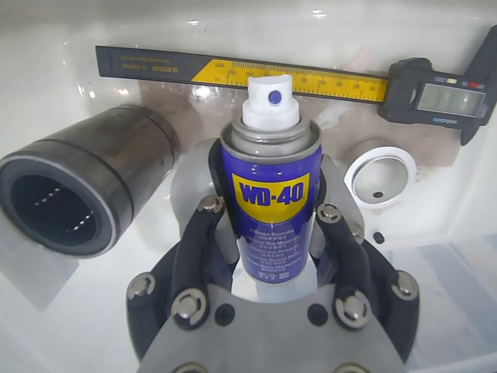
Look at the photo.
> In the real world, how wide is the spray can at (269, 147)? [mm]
42
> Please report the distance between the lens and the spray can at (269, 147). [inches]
3
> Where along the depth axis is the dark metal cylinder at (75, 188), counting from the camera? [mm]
74
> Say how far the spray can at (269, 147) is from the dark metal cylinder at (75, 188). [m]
0.07
